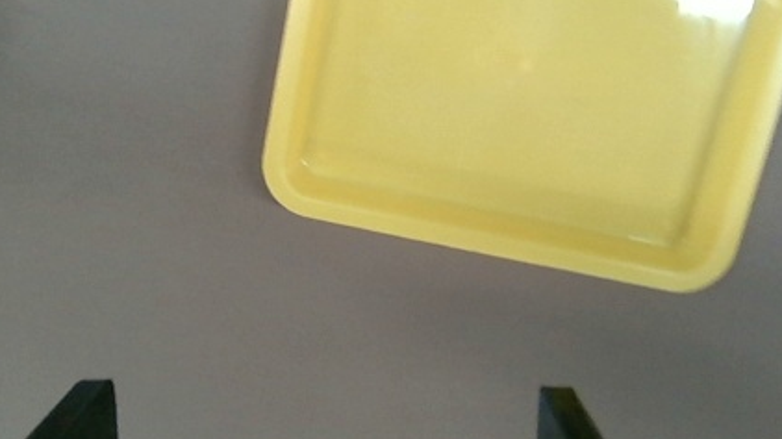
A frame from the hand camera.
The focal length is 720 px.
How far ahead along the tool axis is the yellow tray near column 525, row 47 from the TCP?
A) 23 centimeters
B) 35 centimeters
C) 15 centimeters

B) 35 centimeters

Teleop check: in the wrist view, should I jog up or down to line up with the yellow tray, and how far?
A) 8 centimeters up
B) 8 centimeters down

A) 8 centimeters up

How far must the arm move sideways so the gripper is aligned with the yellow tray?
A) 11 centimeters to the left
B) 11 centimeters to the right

B) 11 centimeters to the right

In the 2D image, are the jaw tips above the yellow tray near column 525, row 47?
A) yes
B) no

B) no

